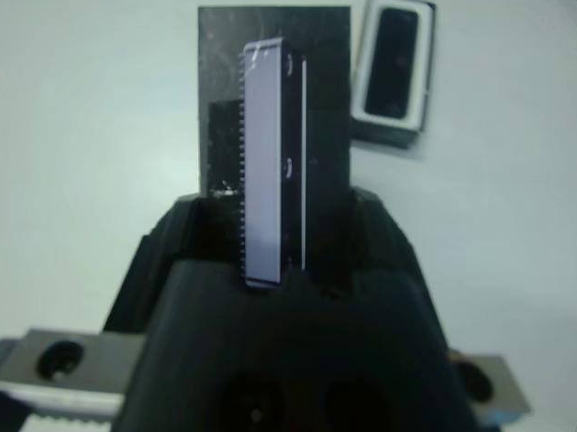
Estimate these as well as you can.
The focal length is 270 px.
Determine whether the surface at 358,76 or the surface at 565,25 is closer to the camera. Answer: the surface at 358,76
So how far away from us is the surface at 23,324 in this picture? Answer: about 6.5 inches
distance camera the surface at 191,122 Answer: about 8.0 inches
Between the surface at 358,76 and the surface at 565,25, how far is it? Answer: about 8.3 inches
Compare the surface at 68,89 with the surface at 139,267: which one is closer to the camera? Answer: the surface at 139,267
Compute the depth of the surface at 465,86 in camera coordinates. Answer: about 8.2 inches
